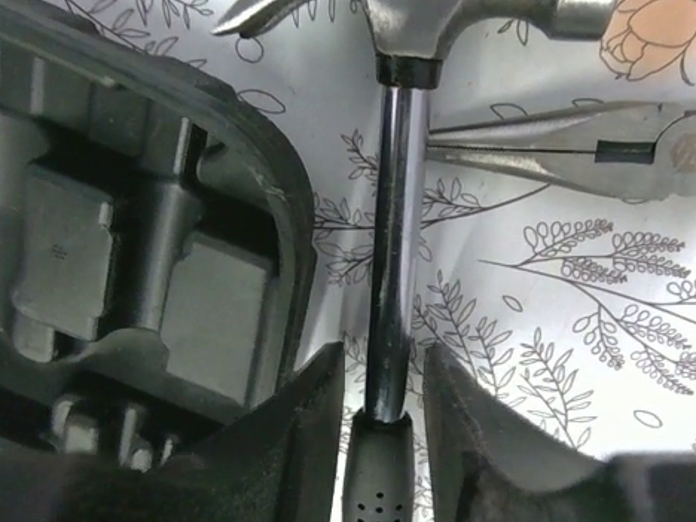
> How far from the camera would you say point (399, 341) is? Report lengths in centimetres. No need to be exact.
13 centimetres, roughly.
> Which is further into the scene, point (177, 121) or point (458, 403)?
Point (177, 121) lies farther out.
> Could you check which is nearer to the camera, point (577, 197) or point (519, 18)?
That would be point (519, 18).
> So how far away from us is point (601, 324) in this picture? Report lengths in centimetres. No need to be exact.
Point (601, 324) sits about 14 centimetres away.
